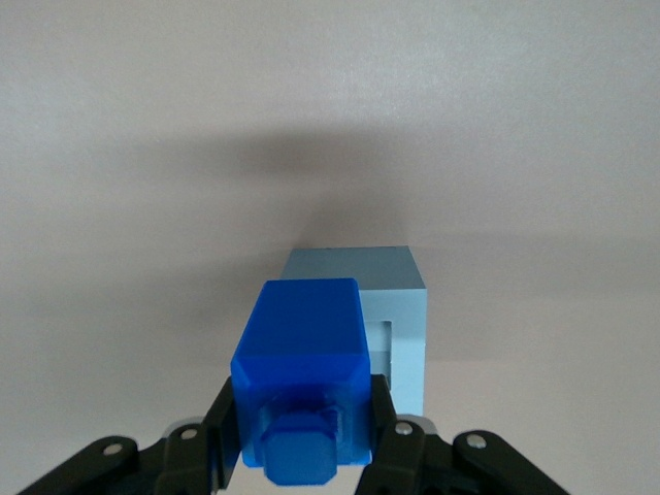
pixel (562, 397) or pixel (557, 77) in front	pixel (557, 77)
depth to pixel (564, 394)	33 cm
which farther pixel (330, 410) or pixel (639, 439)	pixel (639, 439)
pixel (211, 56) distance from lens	26 cm
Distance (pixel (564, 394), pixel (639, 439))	8 cm
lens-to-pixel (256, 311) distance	16 cm
